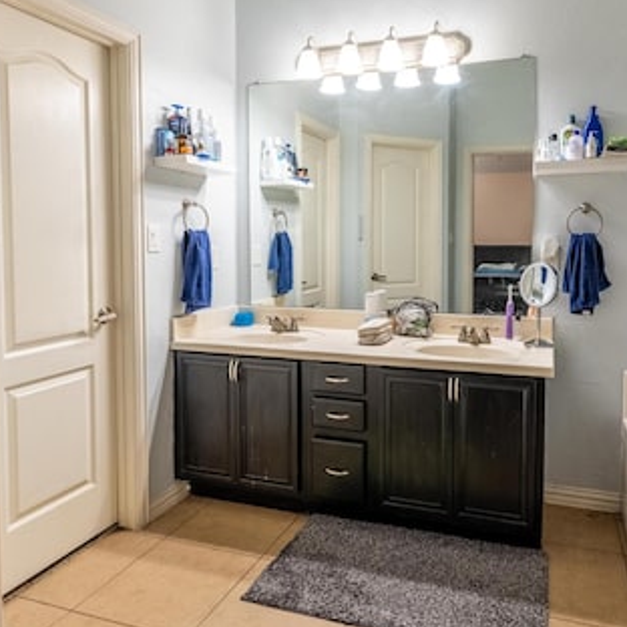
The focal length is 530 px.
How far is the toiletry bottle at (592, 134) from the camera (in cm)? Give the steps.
Edges: (591, 105), (595, 157)
True span ~ 22.5 cm
Span in pixels = sqrt((595 - 591)**2 + (157 - 105)**2) = 52 px
Distance = focal length * true span / span in pixels = 530 * 22.5 / 52 = 229.3 cm
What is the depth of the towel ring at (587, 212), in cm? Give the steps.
Edges: (565, 220), (604, 220)
True span ~ 17.7 cm
Span in pixels = 604 - 565 = 39 px
Distance = focal length * true span / span in pixels = 530 * 17.7 / 39 = 240.5 cm
